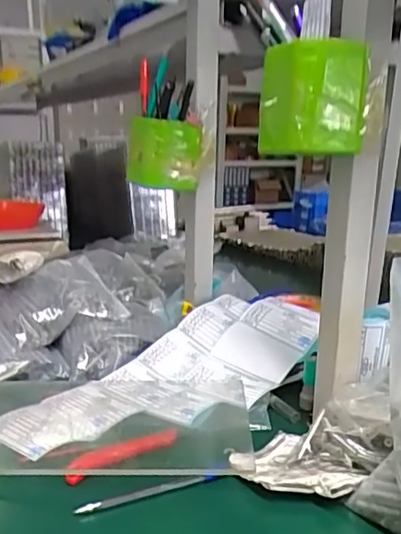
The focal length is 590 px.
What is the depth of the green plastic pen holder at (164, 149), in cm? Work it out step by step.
Endpoints: (127, 151), (203, 151)
Real span ≈ 9.5 cm
Span in pixels = 203 − 127 = 76 px
Distance = focal length × real span / span in pixels = 590 × 9.5 / 76 = 73.8 cm
